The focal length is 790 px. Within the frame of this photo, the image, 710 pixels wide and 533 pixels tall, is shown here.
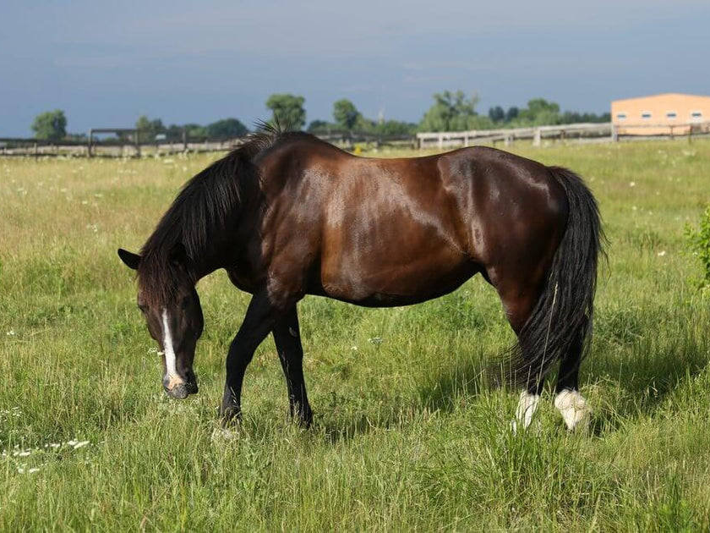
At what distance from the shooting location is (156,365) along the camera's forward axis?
6.51 m

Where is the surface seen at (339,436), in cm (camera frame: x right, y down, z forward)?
(-10, 111, 517)

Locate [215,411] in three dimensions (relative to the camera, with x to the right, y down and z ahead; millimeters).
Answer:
(-861, 898, 4887)

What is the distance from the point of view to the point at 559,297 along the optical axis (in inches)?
204

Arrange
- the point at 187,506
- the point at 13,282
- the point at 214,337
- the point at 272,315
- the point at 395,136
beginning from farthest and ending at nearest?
the point at 395,136, the point at 13,282, the point at 214,337, the point at 272,315, the point at 187,506

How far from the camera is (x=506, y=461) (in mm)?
3724

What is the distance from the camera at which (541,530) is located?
3.39m

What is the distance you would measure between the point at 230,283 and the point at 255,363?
255 centimetres

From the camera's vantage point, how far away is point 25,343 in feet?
22.1

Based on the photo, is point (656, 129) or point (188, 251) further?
point (656, 129)

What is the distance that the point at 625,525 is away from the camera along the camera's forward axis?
10.9 feet

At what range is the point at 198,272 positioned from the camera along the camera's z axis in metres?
4.94

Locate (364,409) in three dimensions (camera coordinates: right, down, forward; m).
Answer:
(0.07, 1.02, 5.59)

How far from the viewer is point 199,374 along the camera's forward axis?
6602 millimetres

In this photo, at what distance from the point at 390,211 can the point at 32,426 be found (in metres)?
2.63

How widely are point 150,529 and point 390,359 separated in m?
3.52

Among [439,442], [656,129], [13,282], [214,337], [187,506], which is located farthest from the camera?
[656,129]

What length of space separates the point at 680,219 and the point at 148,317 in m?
11.7

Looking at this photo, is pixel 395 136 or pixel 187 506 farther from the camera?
pixel 395 136

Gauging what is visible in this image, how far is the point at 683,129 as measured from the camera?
5522 cm

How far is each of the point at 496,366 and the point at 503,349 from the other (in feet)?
1.77

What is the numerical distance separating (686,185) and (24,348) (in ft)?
52.7

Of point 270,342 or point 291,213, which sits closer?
point 291,213
